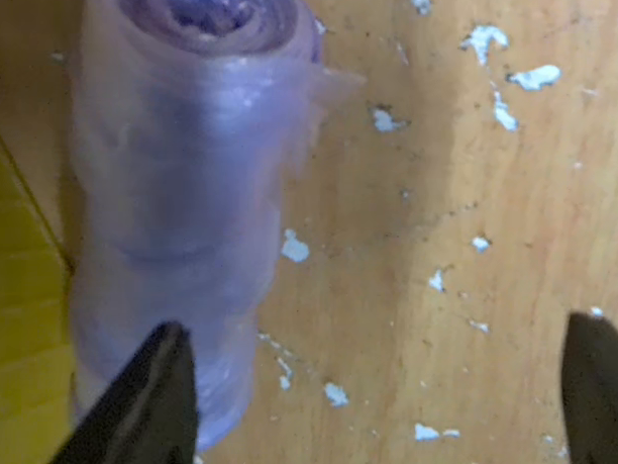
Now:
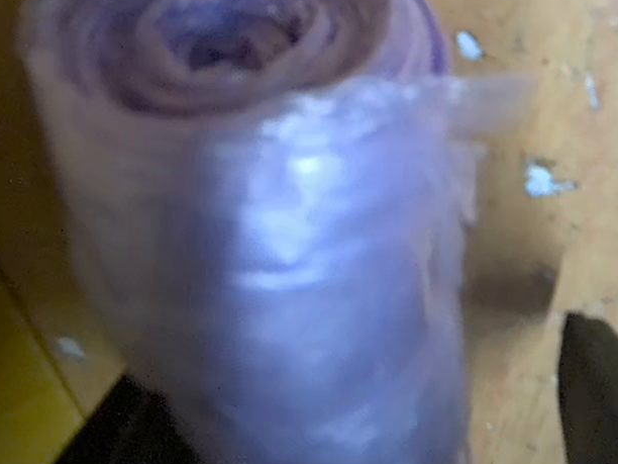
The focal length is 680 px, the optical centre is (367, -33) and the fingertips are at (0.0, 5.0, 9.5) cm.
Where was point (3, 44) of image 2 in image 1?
[28, 32]
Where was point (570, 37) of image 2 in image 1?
[379, 17]
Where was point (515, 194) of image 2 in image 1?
[369, 131]
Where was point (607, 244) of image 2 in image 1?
[441, 168]
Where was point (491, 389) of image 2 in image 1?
[386, 291]
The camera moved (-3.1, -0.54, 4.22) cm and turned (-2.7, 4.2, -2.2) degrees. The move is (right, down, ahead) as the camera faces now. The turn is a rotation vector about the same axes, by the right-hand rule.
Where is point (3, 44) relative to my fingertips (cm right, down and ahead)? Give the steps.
In image 1: (28, 32)
Lens distortion: small
Without the rotation = (28, 32) rotated by (2.7, -4.2, 2.2) degrees = (-37, -13)
Parallax in y = -13 - 44 = -57 px
Pixels from centre = -13 - (-33) = 20 px
Depth = (focal length * move down - pixels from centre * move ahead) / parallax = (680 * (-0.54) - 20 * 4.22) / (-57) = (-367.2 - 84.4) / (-57) = -451.6 / (-57) = 7.9 cm
Right of the camera = (x - centre x) * depth / focal length = (3 - 367) * 7.9 / 680 = -4.2 cm
Down from the camera = (y - centre y) * depth / focal length = (44 - (-33)) * 7.9 / 680 = 0.9 cm
Offset = (right, down, depth) - fingertips = (-4.2, 0.9, 7.9) - (0.0, 5.0, 9.5) = (-4.2, -4.1, -1.6) cm
Between the fingers? no
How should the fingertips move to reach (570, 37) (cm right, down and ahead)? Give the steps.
In image 1: (379, 17)
Lens distortion: small
Without the rotation = (379, 17) rotated by (2.7, -4.2, 2.2) degrees = (328, -16)
Parallax in x = 328 - 570 = -242 px
Pixels from centre = 328 - 367 = -39 px
Depth = (focal length * move right - pixels from centre * move ahead) / parallax = (680 * (-3.1) - (-39) * 4.22) / (-242) = (-2108 - (-164.58)) / (-242) = -1943.42 / (-242) = 8.0 cm
Right of the camera = (x - centre x) * depth / focal length = (570 - 367) * 8.0 / 680 = 2.4 cm
Down from the camera = (y - centre y) * depth / focal length = (37 - (-33)) * 8.0 / 680 = 0.8 cm
Offset = (right, down, depth) - fingertips = (2.4, 0.8, 8.0) - (0.0, 5.0, 9.5) = (2.4, -4.2, -1.5) cm
Between the fingers? no
